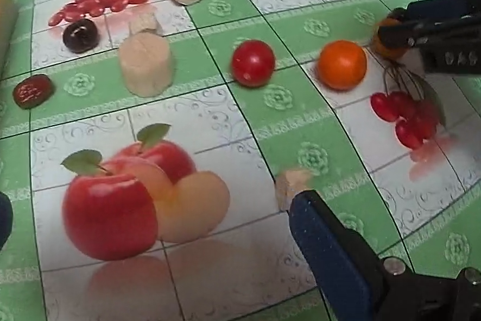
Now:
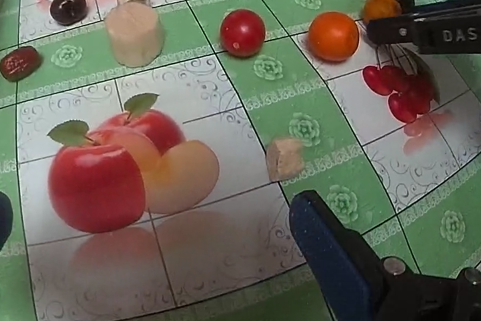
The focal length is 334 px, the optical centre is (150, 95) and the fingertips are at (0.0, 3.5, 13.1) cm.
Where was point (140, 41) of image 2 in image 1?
[152, 72]
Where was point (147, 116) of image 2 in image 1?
[160, 146]
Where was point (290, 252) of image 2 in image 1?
[298, 278]
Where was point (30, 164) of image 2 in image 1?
[44, 192]
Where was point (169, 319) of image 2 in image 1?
out of view
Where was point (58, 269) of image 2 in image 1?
[72, 295]
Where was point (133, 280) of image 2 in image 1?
[145, 306]
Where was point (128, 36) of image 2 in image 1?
[140, 68]
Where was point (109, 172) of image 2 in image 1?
[122, 201]
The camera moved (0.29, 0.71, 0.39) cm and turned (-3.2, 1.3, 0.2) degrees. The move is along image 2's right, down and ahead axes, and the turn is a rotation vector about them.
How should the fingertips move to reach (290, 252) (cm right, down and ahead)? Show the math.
Match in image 1: (298, 278)
Lens distortion: too large to triangulate
Estimated depth ≈ 13.7 cm
Right of the camera ≈ 6.7 cm
Down from the camera ≈ 7.5 cm
From the fingertips = (right, down, depth) - fingertips = (6.7, 7.5, 13.7) - (0.0, 3.5, 13.1) = (6.7, 4.0, 0.6) cm
Would closing now pinch that exact spot? no
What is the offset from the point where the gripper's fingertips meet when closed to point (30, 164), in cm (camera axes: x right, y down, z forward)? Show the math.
Match in image 1: (44, 192)
Lens distortion: small
With the camera's turn undone = (44, 192) rotated by (3.2, -1.3, -0.2) degrees = (38, 173)
Shift in y = 173 - 164 = 9 px, too small to triangulate
Estimated depth ≈ 18.0 cm
Right of the camera ≈ -6.9 cm
Down from the camera ≈ 3.9 cm
From the fingertips = (right, down, depth) - fingertips = (-6.9, 3.9, 18.0) - (0.0, 3.5, 13.1) = (-6.9, 0.4, 4.9) cm
Would closing now pinch that exact spot? no
